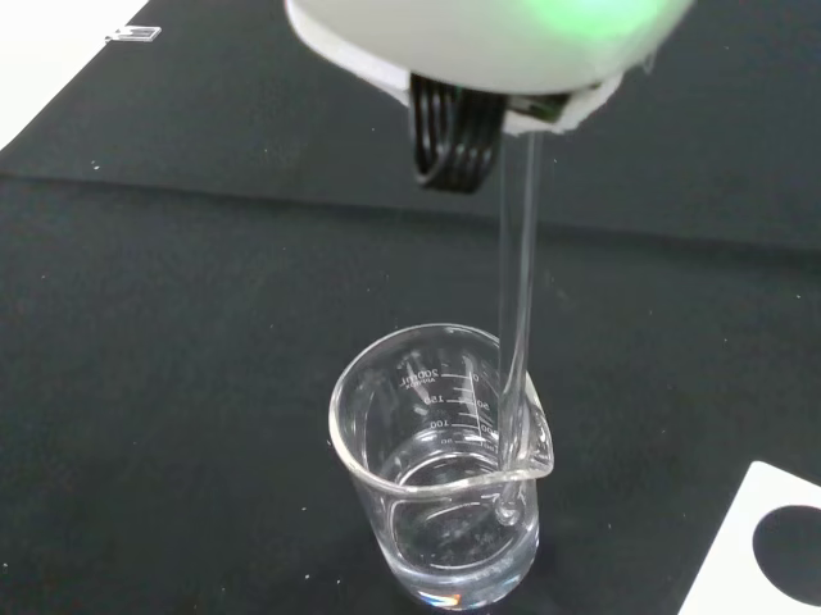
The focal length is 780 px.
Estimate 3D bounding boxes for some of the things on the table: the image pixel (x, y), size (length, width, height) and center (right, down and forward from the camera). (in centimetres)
- clear glass beaker: [413, 419]; [6.7, 6.3, 9.6]; [1.3, 6.5, 29.1] cm

